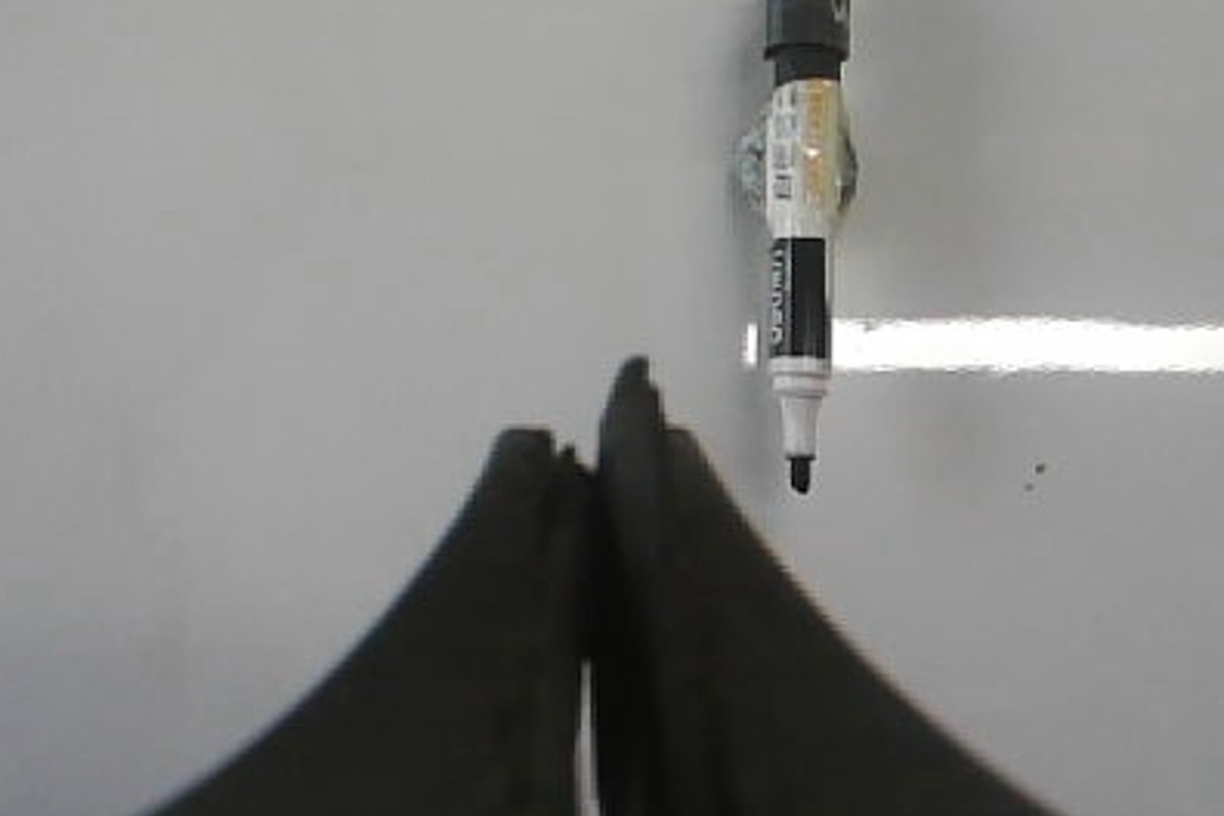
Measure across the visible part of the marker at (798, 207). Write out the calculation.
Physical size ≈ 1.8 cm
Edge pixels: (765, 207), (842, 207)
Size in the image = 842 − 765 = 77 px
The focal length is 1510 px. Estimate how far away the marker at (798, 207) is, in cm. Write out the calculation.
Distance = focal length × physical size ÷ size in the image = 1510 × 1.8 ÷ 77 = 35.3 cm
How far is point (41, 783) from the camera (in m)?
0.361
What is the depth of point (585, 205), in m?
0.381
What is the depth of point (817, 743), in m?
0.077
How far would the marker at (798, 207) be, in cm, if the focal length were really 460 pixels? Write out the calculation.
Distance = focal length × physical size ÷ size in the image = 460 × 1.8 ÷ 77 = 10.8 cm
